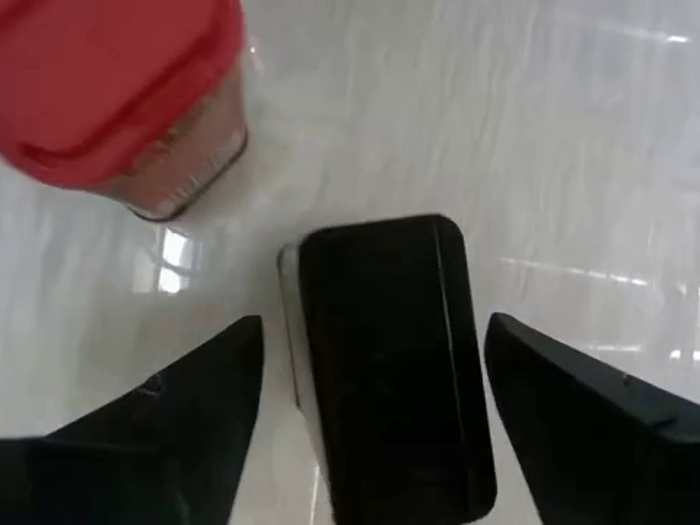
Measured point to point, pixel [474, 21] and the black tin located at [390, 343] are 14.5 centimetres apart.
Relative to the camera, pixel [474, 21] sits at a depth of 17.7 centimetres.
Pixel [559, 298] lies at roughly 18.5 centimetres from the camera.
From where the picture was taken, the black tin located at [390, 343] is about 8.4 centimetres away.
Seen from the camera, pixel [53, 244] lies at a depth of 15.2 centimetres.
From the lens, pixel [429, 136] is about 17.4 centimetres away.
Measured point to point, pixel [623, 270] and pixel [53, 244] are 20.9 centimetres apart.
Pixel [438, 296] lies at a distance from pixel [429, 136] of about 10.4 centimetres.
